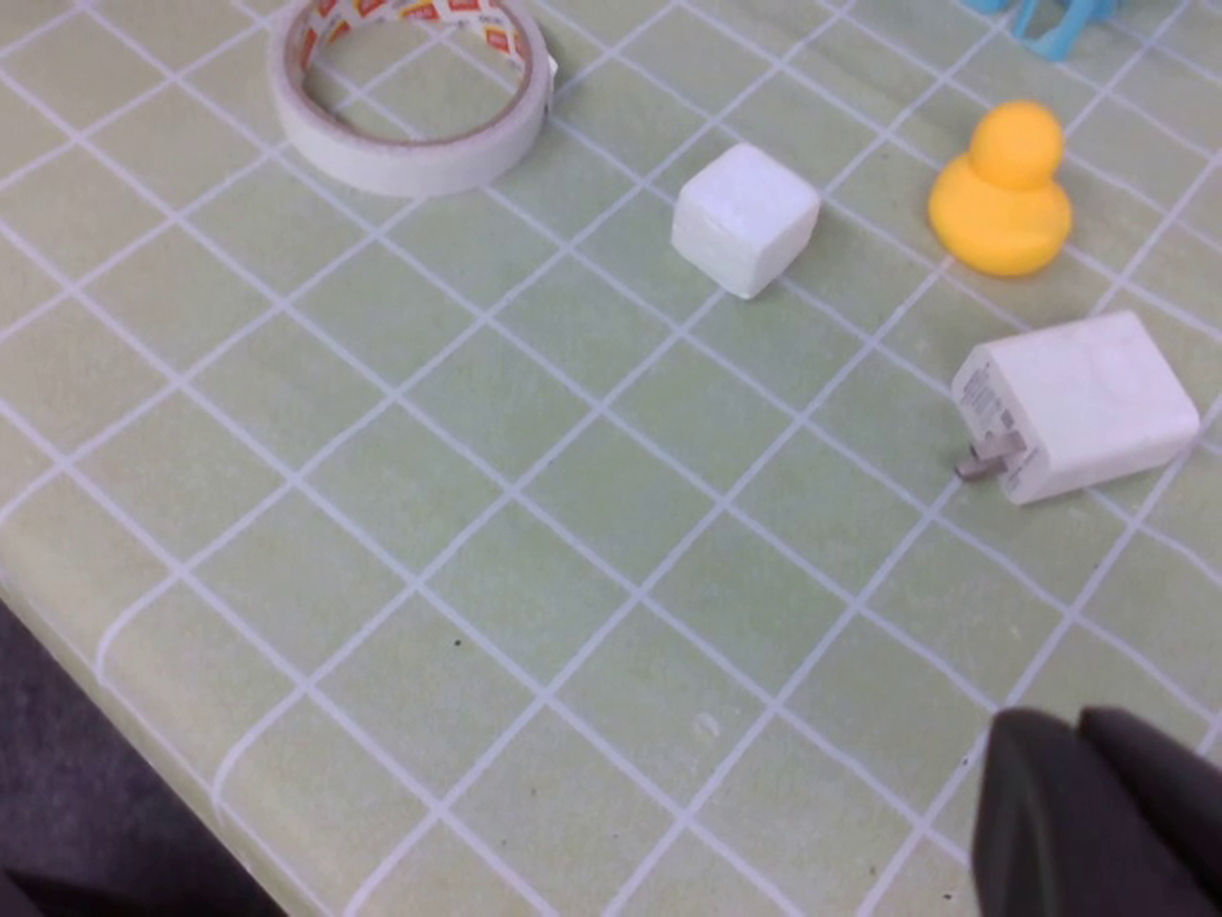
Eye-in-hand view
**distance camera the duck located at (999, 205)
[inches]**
15.3 in.

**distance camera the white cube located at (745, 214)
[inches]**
14.7 in.

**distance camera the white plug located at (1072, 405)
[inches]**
13.5 in.

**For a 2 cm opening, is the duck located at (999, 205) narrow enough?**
No.

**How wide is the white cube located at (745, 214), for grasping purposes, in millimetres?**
43 mm.

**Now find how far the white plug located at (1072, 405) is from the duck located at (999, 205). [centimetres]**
8.3 cm.

